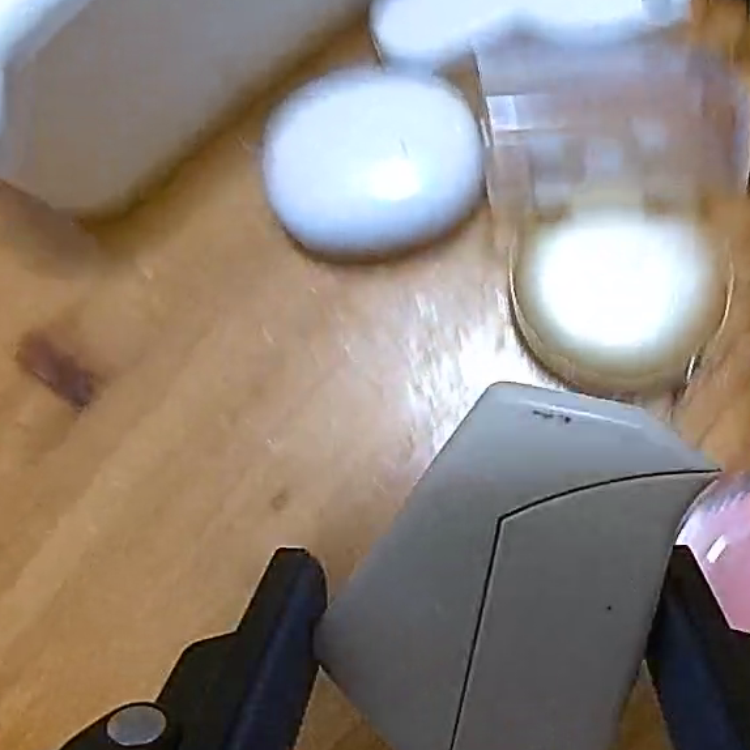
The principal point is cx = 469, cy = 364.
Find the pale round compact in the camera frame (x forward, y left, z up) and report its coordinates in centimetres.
18.0, -3.3, 1.4
